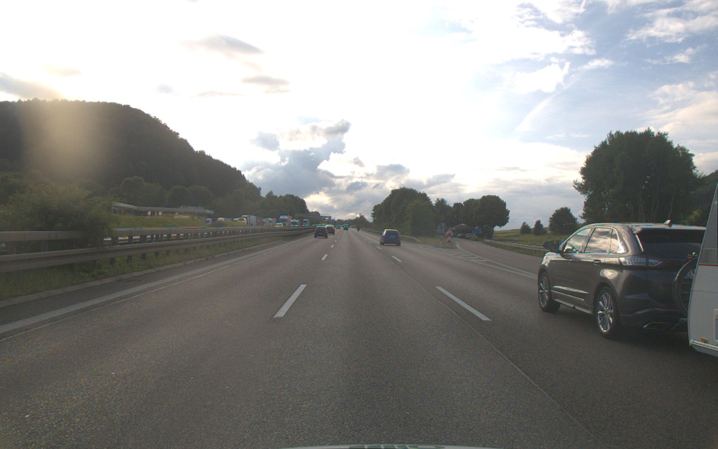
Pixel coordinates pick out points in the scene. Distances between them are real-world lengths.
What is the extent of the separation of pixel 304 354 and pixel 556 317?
5354 mm

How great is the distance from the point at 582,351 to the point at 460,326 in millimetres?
2238

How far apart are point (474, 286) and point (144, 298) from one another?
8.55 m

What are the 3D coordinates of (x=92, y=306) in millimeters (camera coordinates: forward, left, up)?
(11122, 5019, -1495)

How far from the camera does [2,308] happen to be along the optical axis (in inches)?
410

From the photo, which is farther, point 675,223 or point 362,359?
point 675,223

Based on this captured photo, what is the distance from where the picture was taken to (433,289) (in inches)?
598

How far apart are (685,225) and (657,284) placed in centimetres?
79

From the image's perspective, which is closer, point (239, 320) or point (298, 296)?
point (239, 320)

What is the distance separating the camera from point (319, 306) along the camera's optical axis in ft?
38.2

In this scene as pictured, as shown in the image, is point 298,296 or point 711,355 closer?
point 711,355

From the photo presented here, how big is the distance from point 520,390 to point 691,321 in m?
2.56

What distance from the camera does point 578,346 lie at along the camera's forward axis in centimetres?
807

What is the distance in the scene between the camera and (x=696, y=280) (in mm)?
6940

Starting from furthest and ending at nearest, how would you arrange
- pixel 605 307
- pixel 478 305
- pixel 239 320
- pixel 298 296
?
pixel 298 296
pixel 478 305
pixel 239 320
pixel 605 307

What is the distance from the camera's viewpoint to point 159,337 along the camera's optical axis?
27.5ft

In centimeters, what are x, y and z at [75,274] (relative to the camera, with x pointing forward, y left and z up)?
(1438, 690, -121)

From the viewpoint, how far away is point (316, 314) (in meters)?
10.6

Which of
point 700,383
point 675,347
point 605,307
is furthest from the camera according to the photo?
point 605,307

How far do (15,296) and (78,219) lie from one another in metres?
3.77

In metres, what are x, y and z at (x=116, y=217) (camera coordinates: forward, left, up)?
(15.65, 6.45, 0.08)

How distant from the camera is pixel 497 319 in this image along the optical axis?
1042 centimetres

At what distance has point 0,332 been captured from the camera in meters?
8.47
